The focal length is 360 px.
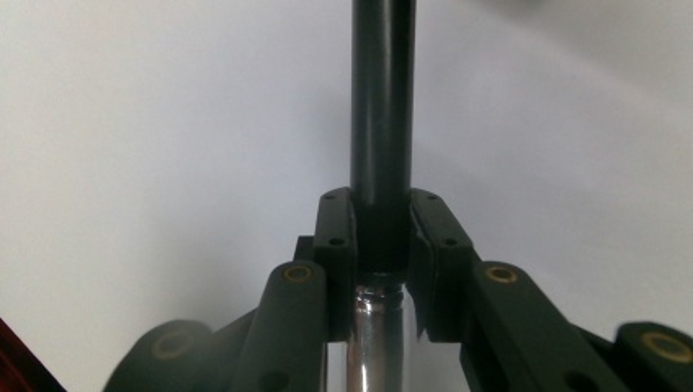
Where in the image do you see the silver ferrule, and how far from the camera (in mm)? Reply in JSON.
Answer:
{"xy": [375, 335], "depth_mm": 84}

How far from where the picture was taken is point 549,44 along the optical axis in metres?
0.154

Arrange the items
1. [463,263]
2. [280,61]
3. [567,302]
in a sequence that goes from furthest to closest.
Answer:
[280,61], [567,302], [463,263]

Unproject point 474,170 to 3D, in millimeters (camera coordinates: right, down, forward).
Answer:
(56, -11, 153)

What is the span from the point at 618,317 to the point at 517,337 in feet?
0.408

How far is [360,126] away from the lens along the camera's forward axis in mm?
82

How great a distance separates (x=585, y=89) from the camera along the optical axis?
5.91 inches

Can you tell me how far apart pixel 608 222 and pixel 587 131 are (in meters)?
0.039

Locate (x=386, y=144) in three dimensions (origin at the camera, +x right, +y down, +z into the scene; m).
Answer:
(0.009, -0.011, 0.081)

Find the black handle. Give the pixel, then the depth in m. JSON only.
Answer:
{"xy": [381, 123], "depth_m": 0.080}

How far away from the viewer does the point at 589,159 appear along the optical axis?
147 millimetres

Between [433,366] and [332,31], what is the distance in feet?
0.512

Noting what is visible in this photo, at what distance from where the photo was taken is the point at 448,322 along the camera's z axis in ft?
0.239

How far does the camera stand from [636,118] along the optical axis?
146mm

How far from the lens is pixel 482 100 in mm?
156

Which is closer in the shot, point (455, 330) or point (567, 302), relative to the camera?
point (455, 330)

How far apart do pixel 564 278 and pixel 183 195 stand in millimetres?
173

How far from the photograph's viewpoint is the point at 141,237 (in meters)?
0.171

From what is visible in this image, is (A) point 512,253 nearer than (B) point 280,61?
Yes
